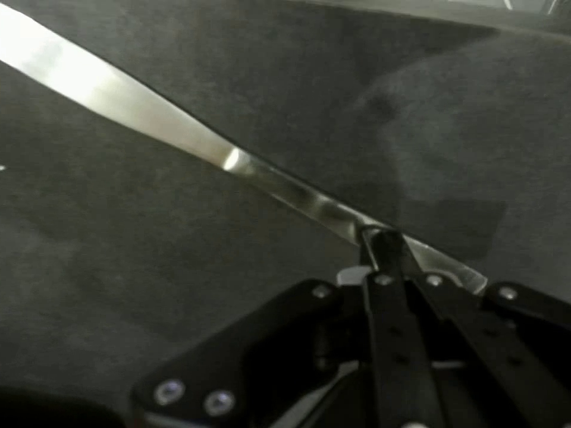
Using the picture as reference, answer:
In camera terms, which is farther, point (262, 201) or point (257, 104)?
point (262, 201)

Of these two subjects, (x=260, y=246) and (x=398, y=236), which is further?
(x=260, y=246)

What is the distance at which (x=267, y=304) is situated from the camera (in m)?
0.114

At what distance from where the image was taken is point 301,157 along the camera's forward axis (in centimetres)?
15.3

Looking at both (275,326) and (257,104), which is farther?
(257,104)

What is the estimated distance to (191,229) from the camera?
0.578ft

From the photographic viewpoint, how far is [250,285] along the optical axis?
0.192m

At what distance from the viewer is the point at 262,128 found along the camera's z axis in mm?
148

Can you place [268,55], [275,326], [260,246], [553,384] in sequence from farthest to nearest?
[260,246] → [268,55] → [275,326] → [553,384]

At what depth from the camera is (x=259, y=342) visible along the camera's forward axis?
0.098 metres

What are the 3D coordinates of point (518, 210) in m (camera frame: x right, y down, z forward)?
(0.087, -0.001, 0.158)

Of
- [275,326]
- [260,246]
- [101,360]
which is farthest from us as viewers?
[101,360]

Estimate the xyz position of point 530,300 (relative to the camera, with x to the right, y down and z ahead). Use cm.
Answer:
(6.5, 2.3, 11.3)

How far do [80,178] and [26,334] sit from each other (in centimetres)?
10.6

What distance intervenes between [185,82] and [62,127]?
0.048 meters

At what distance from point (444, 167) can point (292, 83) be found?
0.060 metres

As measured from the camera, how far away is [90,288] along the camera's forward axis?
0.201 m

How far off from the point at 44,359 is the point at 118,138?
0.475ft

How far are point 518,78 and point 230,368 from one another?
11.8cm

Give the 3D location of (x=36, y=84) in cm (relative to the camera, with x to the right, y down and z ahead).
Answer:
(-8.1, -4.2, 14.7)

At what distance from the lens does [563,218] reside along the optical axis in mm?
159

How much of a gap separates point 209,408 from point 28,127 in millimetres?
123

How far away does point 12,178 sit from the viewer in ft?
0.555
